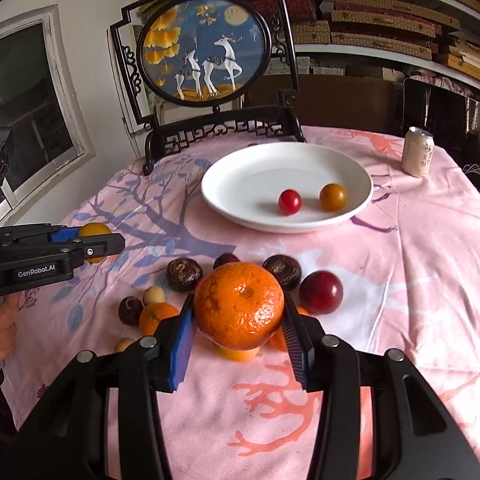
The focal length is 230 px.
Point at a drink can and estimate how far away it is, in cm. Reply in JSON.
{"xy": [417, 151], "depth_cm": 30.3}
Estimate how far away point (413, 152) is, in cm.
31.0
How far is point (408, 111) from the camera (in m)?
0.69
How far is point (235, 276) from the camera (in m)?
0.10
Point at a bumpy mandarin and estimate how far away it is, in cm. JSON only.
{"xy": [239, 305], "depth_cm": 9.5}
